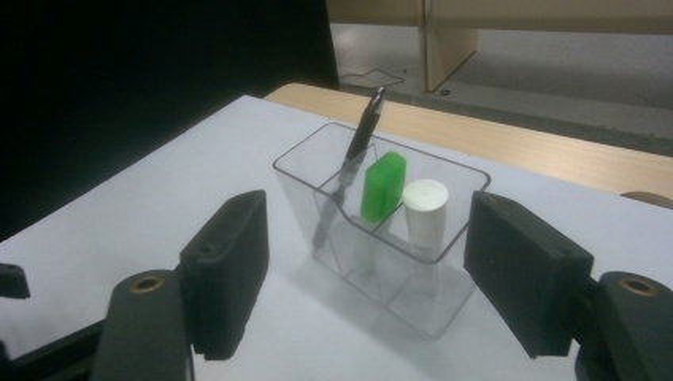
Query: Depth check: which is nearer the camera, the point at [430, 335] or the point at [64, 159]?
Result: the point at [430, 335]
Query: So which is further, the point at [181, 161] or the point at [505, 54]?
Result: the point at [505, 54]
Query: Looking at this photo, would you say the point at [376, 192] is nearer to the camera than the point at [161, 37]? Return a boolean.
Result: true
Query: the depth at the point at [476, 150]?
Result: 39.7 centimetres
